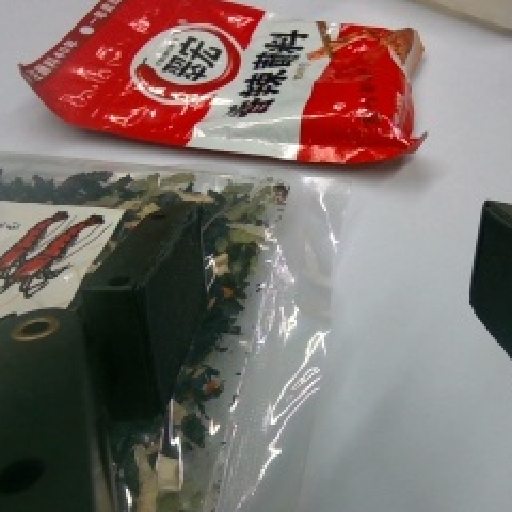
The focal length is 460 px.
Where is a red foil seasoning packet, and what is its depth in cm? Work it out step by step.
Position in the image: (193, 73)
Opposite edges: (45, 54), (411, 99)
Span in pixels = √((411 − 45)² + (99 − 54)²) = 369 px
Actual span ≈ 20.9 cm
Depth = focal length × actual span / span in pixels = 460 × 20.9 / 369 = 26.1 cm
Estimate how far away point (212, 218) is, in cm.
18.8
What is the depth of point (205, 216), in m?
0.188
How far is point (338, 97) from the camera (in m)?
0.243
